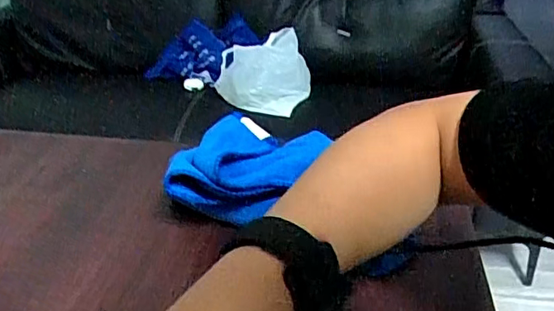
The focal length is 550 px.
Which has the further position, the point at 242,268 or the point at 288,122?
the point at 288,122

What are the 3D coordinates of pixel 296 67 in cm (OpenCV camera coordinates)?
(6.7, -30.5, 189.9)

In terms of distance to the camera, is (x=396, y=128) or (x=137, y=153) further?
(x=137, y=153)

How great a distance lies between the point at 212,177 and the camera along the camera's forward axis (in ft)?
1.54

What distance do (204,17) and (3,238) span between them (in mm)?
1822

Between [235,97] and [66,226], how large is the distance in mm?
1274

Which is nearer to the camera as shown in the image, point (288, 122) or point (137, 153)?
point (137, 153)

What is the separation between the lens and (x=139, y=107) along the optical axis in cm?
223.9

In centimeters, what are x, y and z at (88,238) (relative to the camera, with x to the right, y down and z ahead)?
(-17.0, 7.5, 49.2)

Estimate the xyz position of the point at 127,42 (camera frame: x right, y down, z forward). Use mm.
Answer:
(-570, -431, 2094)

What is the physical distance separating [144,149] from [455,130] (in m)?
0.41

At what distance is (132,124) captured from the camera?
7.817 feet

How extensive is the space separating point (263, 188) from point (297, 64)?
1.49m

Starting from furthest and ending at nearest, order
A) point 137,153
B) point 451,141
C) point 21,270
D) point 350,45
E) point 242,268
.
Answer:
1. point 350,45
2. point 137,153
3. point 21,270
4. point 451,141
5. point 242,268

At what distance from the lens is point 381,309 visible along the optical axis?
0.43 m

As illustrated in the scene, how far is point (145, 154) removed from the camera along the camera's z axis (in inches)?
25.16

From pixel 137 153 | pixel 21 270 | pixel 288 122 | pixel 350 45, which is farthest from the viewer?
pixel 350 45

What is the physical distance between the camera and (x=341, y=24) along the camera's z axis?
2.00 meters

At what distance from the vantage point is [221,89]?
71.89 inches

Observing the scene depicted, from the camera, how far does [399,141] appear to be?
13.14 inches

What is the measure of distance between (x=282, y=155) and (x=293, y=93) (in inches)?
51.91

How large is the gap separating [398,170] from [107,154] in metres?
0.43

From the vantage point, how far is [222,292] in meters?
0.24
